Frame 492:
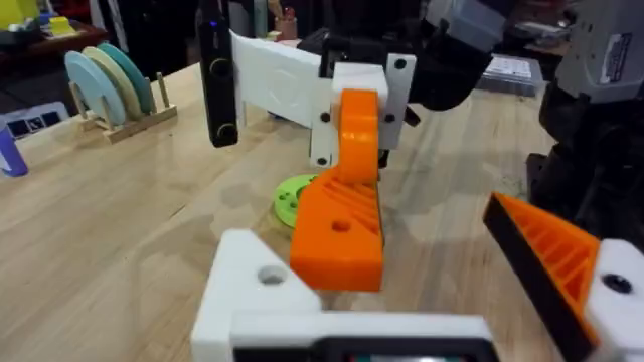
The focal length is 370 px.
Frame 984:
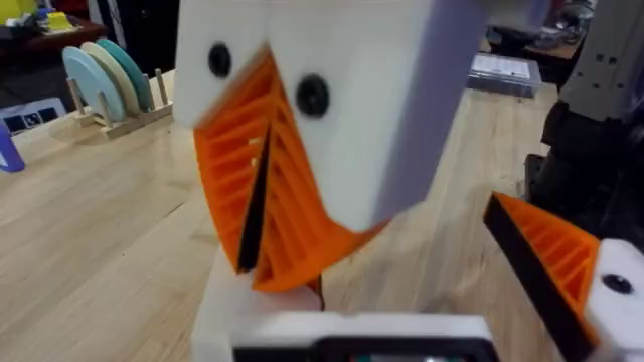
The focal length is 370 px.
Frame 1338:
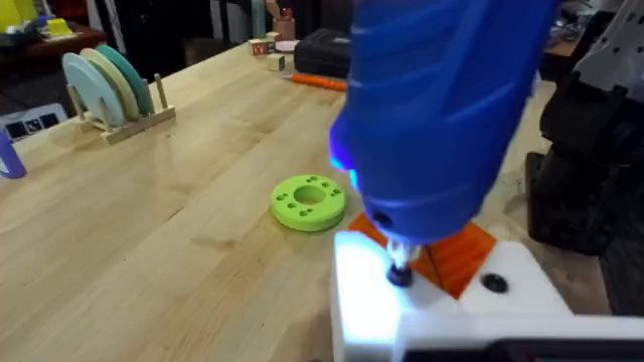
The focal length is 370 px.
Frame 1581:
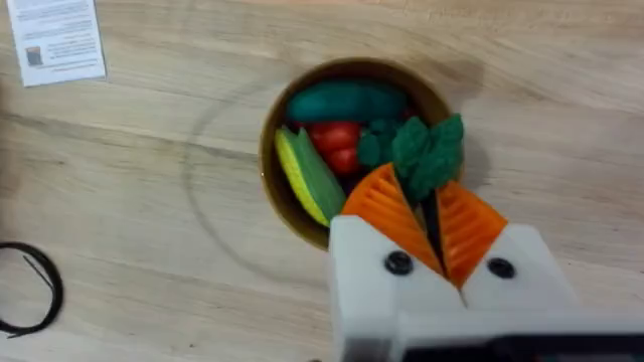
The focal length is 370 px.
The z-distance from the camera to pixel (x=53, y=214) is 0.386 meters.
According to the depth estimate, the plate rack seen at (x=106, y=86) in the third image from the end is 0.504 meters from the camera.
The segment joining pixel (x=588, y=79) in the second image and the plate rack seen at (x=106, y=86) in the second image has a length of 0.575 meters.
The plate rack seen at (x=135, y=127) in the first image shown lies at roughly 0.568 meters from the camera.
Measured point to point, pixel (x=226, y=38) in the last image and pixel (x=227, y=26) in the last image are 0.012 meters apart.
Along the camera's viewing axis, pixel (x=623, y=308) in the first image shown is 0.126 meters out.
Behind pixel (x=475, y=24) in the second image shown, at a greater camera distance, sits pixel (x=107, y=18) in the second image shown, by 2.421 meters.
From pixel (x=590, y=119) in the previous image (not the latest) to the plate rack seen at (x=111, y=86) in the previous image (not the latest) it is 0.581 meters.
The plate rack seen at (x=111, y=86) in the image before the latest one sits 0.514 meters from the camera.
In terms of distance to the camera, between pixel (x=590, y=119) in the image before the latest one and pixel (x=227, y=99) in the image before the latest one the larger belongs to pixel (x=227, y=99) in the image before the latest one.
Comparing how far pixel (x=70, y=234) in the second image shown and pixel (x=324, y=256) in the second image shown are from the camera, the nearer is pixel (x=324, y=256) in the second image shown.
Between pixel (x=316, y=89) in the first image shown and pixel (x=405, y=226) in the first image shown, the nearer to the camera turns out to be pixel (x=316, y=89) in the first image shown.
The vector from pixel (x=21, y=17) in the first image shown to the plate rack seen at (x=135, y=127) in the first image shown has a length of 1.099 meters.
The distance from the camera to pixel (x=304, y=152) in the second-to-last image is 0.546 meters.
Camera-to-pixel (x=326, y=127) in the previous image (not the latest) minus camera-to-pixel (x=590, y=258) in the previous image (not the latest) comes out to 0.220 meters.
